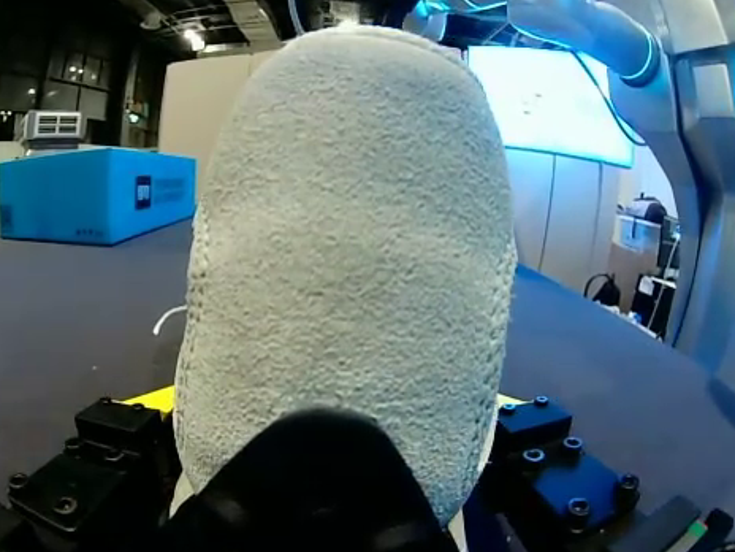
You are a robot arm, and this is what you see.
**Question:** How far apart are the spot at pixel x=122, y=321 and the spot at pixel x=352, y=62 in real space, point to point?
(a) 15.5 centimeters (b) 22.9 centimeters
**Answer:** b

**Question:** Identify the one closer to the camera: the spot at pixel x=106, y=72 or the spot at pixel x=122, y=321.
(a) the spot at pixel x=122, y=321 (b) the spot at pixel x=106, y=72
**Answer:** a

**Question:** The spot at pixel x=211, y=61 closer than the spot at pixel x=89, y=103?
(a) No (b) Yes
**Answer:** b

